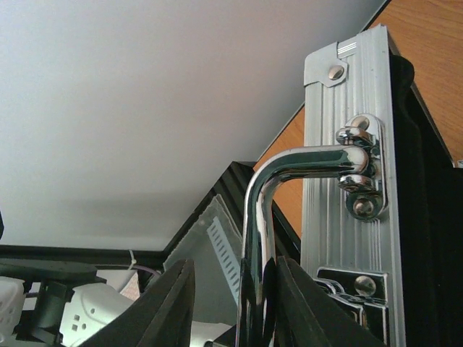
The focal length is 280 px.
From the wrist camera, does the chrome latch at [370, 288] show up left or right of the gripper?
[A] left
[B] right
B
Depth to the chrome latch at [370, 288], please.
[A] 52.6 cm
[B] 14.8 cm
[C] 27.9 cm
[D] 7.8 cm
D
